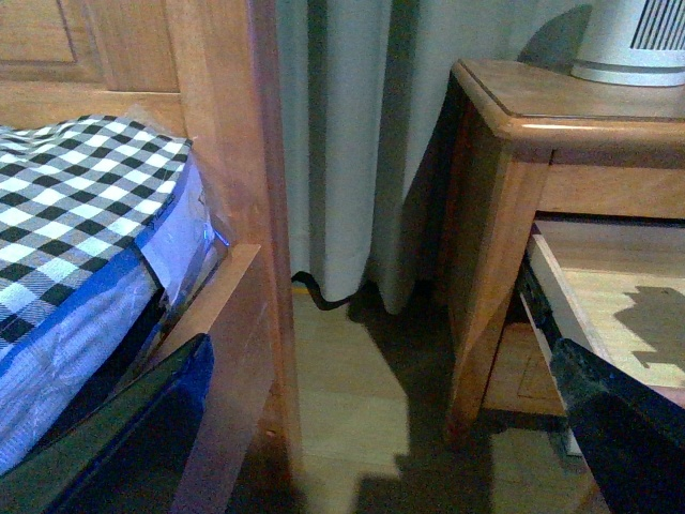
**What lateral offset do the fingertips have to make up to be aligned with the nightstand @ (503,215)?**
Something like 14.9 cm to the right.

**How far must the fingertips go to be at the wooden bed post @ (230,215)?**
27.9 cm.

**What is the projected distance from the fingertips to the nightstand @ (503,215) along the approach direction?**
30.6 cm in the pointing direction.

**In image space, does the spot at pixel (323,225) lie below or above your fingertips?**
The spot at pixel (323,225) appears above the fingertips in the 2D image.

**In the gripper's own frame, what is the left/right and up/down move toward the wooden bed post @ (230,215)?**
Move the gripper 10.1 cm to the left and 7.4 cm down.

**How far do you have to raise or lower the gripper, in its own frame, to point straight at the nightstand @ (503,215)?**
In the gripper frame, the vertical correction needed to align with the nightstand @ (503,215) is 9.9 cm down.

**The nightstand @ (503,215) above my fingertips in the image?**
Yes.

